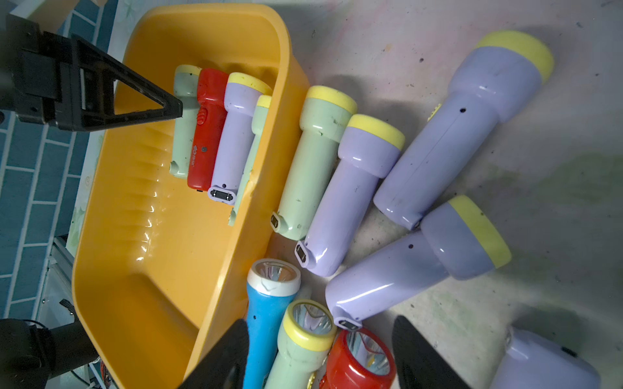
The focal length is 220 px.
Judging by eye, pixel (120, 35) is 430 mm from the camera.
distance from pixel (223, 143) to pixel (472, 257) is roughly 223 mm
The Euclidean distance from pixel (553, 330) to pixel (120, 35) measures 717 mm.
Relative to the camera, pixel (81, 355) sits at a depth of 320 mm.
